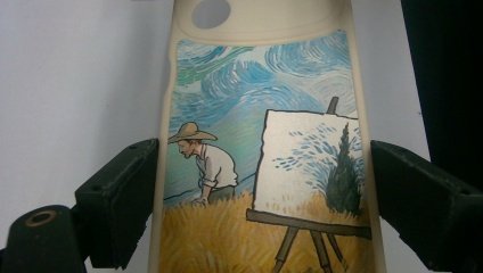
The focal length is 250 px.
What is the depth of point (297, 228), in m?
0.074
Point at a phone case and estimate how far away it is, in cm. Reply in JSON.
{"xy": [265, 204], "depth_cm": 7.7}
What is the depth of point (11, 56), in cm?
22.8
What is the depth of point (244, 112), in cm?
8.5
